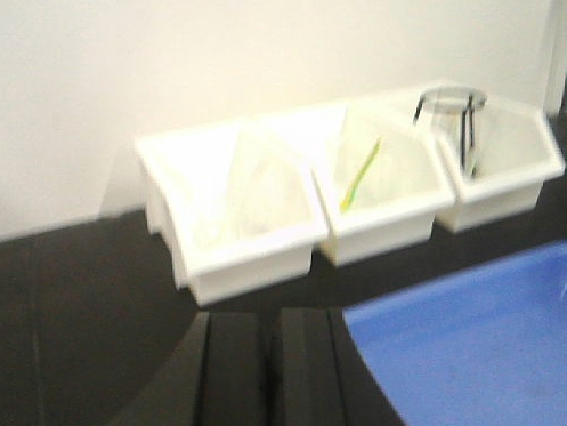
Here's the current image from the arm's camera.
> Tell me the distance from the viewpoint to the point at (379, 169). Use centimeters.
Its depth is about 71.7 cm.
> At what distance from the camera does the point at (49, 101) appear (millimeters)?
Somewhere near 684 mm.
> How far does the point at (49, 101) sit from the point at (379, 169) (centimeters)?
I'd say 41.9 cm.
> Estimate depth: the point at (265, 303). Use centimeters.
57.5 cm or so.
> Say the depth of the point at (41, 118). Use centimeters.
68.8 cm, roughly.
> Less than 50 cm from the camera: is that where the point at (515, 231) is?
nope
